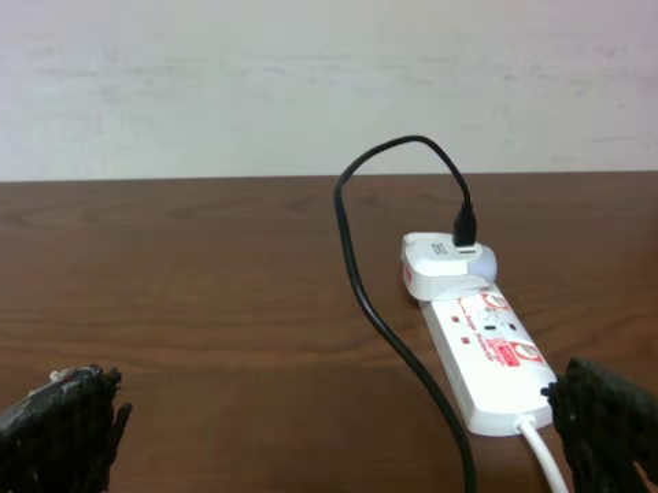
lens-to-surface at x=170, y=347 distance	339 mm.
the surface at x=210, y=47–the surface at x=170, y=347 distance	369 mm.
3D distance between the surface at x=165, y=354 and the surface at x=480, y=308	242 mm.
camera-to-surface at x=400, y=232 distance	484 mm.
closer to camera (the surface at x=165, y=354 vs the surface at x=247, y=264)	The surface at x=165, y=354.
